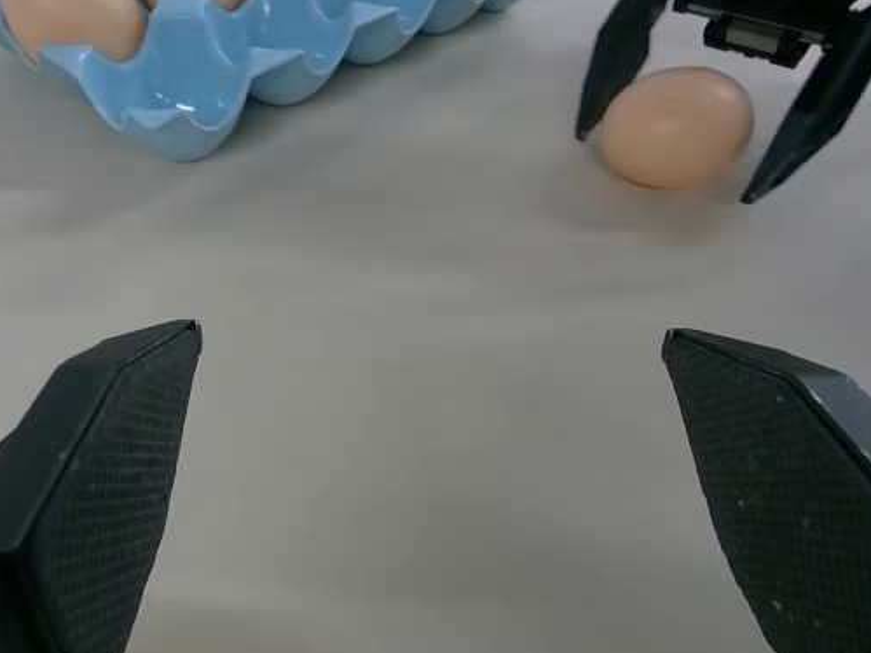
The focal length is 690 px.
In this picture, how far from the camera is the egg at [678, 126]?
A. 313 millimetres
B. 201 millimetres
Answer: B. 201 millimetres
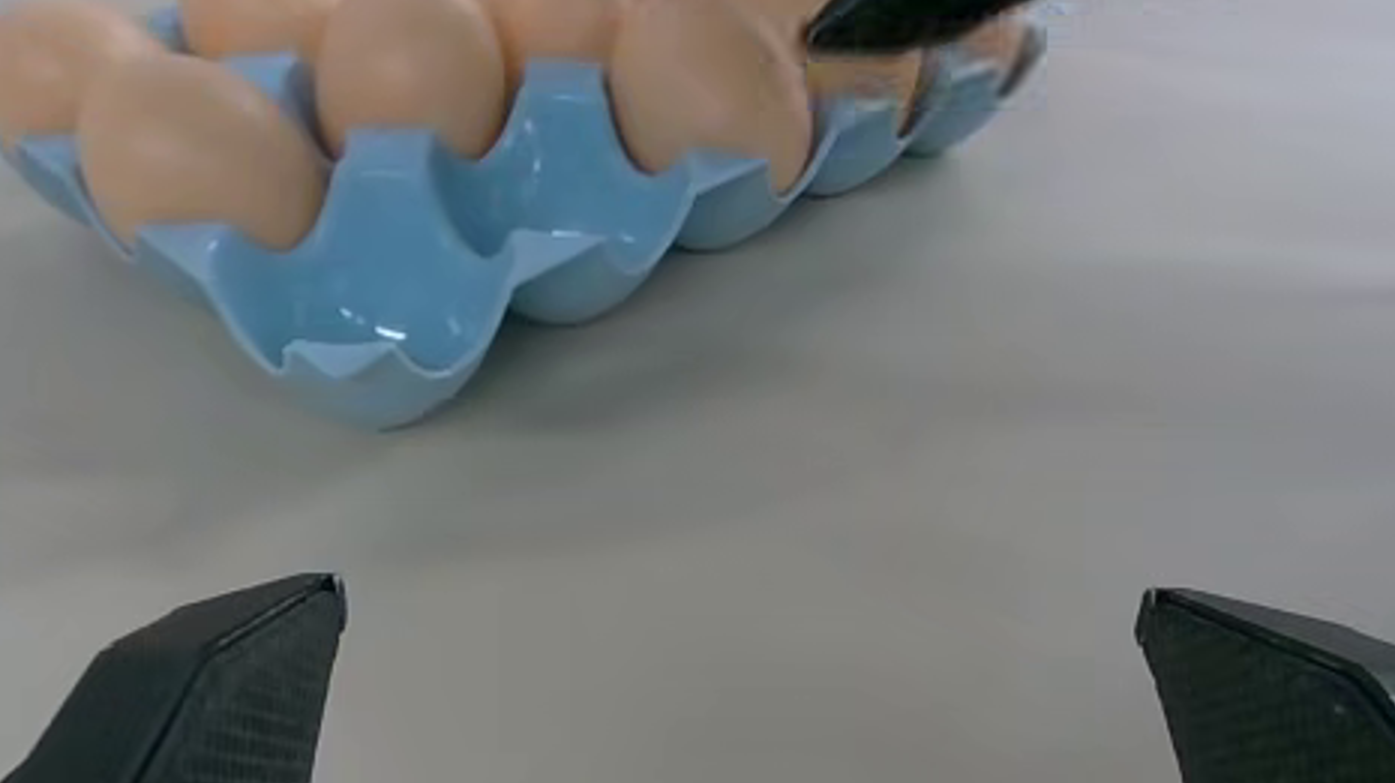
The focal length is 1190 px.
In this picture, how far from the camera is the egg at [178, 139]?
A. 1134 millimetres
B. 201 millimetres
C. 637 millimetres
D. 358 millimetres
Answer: B. 201 millimetres
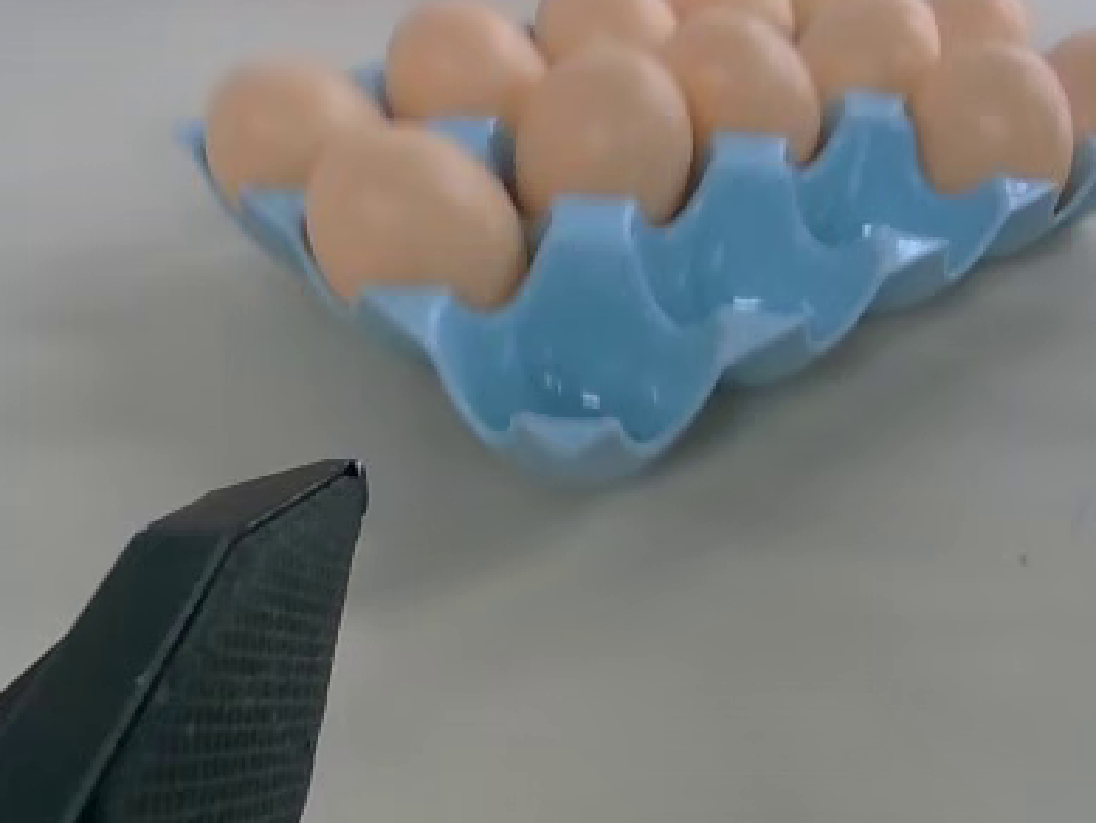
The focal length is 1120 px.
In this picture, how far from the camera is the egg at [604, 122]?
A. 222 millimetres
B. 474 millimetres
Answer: A. 222 millimetres
